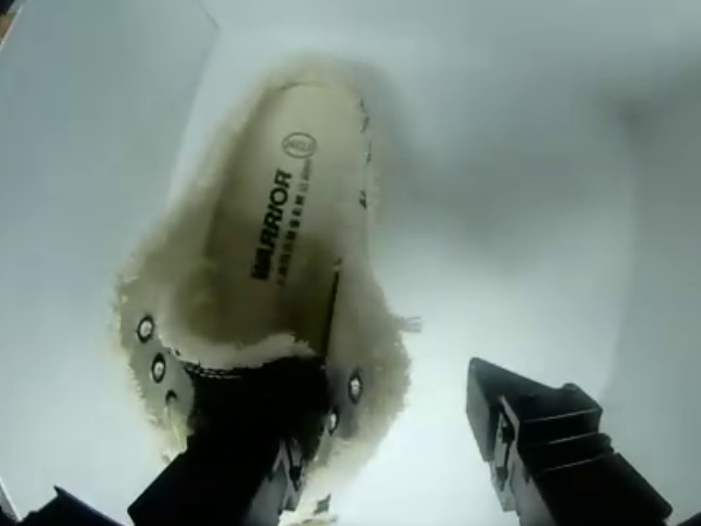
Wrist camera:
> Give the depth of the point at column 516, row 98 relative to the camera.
Approximately 16.8 cm
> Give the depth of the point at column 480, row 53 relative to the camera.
Approximately 16.4 cm
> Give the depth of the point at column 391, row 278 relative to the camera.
Approximately 17.6 cm
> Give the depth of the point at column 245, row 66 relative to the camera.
Approximately 17.1 cm
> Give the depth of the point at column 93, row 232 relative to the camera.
Approximately 13.2 cm
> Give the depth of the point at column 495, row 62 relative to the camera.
Approximately 16.7 cm
